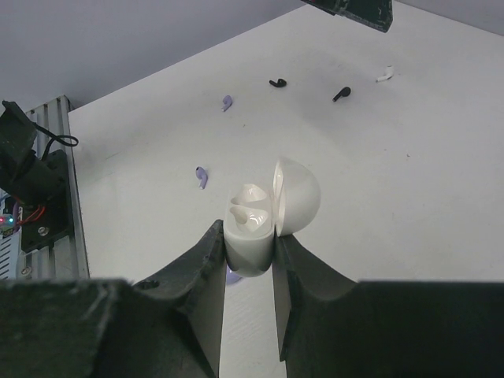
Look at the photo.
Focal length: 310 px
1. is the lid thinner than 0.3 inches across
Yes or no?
No.
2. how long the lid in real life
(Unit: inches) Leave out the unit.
1.1
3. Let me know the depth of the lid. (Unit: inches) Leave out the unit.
4.7
